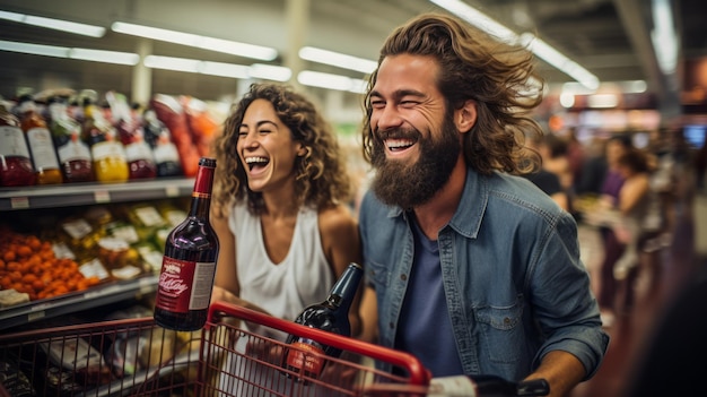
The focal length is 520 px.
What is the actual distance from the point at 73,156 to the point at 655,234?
7.71 metres

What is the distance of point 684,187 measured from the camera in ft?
49.0

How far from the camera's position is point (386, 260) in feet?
5.92

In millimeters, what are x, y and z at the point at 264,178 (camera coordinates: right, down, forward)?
(-297, -68, 1731)

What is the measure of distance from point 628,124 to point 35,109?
19.6m

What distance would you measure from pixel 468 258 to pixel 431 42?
661mm

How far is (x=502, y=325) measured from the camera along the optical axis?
1.56 meters

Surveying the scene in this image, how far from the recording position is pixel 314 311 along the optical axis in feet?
5.02

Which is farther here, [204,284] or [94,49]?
[94,49]

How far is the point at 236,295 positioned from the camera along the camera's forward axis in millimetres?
2055

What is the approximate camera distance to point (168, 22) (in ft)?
16.5

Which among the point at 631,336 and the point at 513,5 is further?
the point at 513,5

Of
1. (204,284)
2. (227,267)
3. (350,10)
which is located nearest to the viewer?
(204,284)

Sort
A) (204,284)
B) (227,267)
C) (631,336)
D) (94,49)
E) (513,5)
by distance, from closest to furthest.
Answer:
(204,284) < (227,267) < (94,49) < (631,336) < (513,5)

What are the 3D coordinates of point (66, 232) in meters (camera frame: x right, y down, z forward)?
(-1.44, 0.17, 2.58)

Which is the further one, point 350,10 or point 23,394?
point 350,10

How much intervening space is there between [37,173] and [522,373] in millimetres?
2102

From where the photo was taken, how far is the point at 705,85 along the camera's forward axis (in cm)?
900

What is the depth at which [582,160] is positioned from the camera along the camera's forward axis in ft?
33.1

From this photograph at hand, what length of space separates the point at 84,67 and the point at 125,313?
168 cm

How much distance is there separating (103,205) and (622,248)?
565 cm

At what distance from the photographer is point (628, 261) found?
23.2ft

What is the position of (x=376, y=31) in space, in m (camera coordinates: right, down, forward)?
(0.50, -3.59, 11.10)
